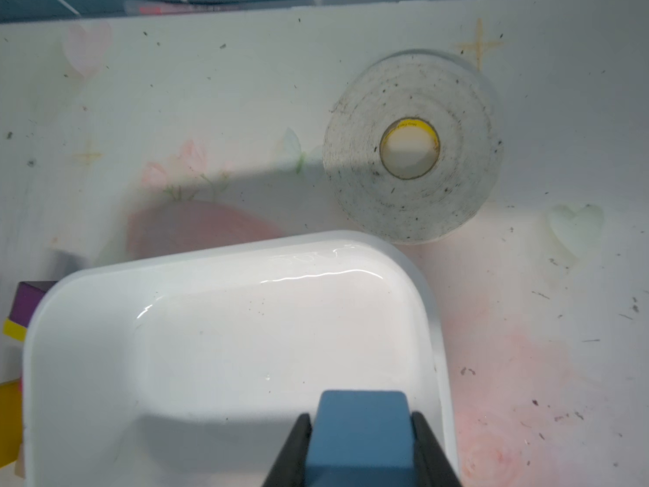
For a viewer looking at a mirror reflection of this photo, which item sits on the left-hand side, the tape roll near x=415, y=89 or the yellow block near x=12, y=328?
A: the tape roll
B: the yellow block
-> A
Should a centred tool travel away from or towards the right side of the frame to grab the yellow block near x=12, y=328?
A: away from
B: towards
-> A
